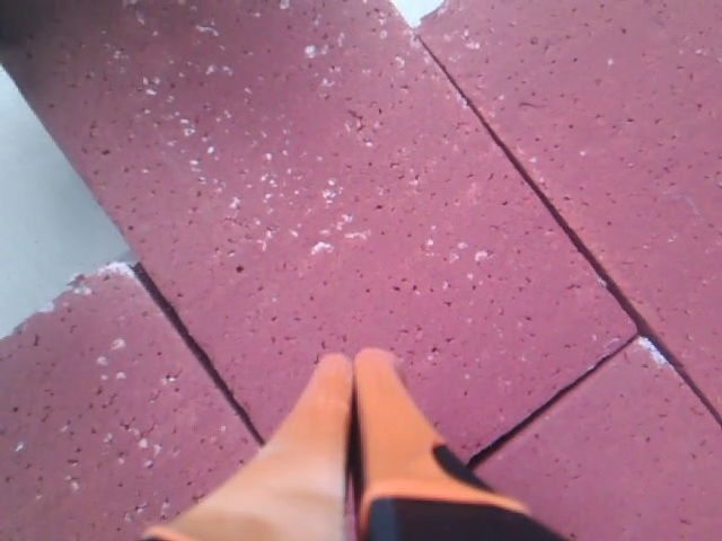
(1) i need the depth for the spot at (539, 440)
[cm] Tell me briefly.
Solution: About 17.7 cm from the camera.
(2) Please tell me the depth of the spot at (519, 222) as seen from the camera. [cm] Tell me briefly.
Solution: Somewhere near 18.3 cm.
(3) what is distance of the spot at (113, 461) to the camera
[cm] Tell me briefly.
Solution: 17.2 cm, roughly.
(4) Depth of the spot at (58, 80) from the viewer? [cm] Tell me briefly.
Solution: Roughly 18.7 cm.
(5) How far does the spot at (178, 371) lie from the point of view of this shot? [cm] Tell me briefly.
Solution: It's about 17.5 cm away.
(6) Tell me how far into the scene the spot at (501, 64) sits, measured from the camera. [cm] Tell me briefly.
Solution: I'd say 18.9 cm.
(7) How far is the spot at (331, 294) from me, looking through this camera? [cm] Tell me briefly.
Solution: 17.9 cm from the camera.
